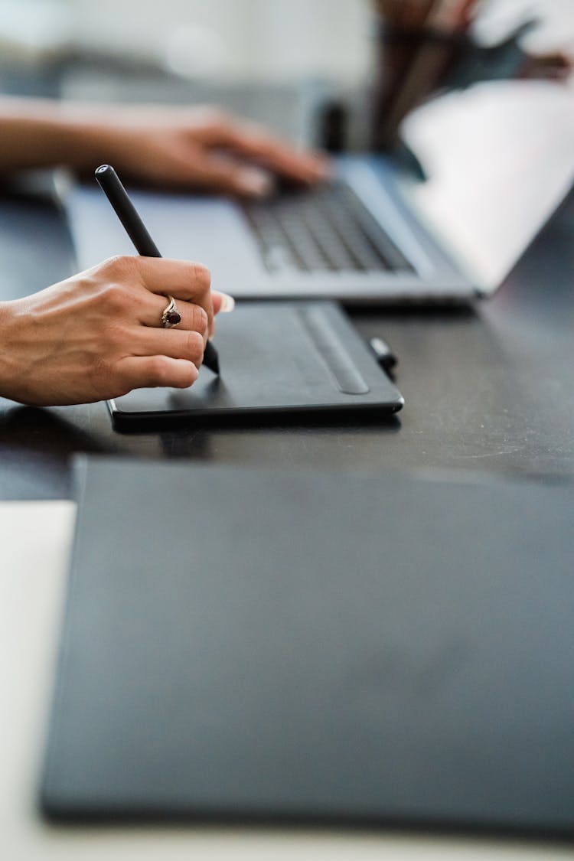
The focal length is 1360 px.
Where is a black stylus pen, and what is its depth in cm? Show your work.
Position in the image: (138, 233)
Edges: (101, 164), (218, 373)
Span in pixels = √((218 − 101)² + (373 − 164)²) = 240 px
Real span ≈ 13.9 cm
Depth = focal length × real span ÷ span in pixels = 1360 × 13.9 ÷ 240 = 78.8 cm
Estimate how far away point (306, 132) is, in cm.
143.3
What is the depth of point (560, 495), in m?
0.673
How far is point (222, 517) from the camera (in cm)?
65.2
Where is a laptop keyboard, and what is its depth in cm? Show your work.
Position in the image: (322, 233)
Edges: (246, 218), (412, 266)
Span in pixels = √((412 − 246)² + (266 − 218)²) = 173 px
Real span ≈ 13.9 cm
Depth = focal length × real span ÷ span in pixels = 1360 × 13.9 ÷ 173 = 109.3 cm
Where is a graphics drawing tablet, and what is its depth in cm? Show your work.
Position in the image: (274, 371)
Edges: (109, 402), (374, 356)
Span in pixels = √((374 − 109)² + (402 − 356)²) = 269 px
Real span ≈ 16.8 cm
Depth = focal length × real span ÷ span in pixels = 1360 × 16.8 ÷ 269 = 84.9 cm
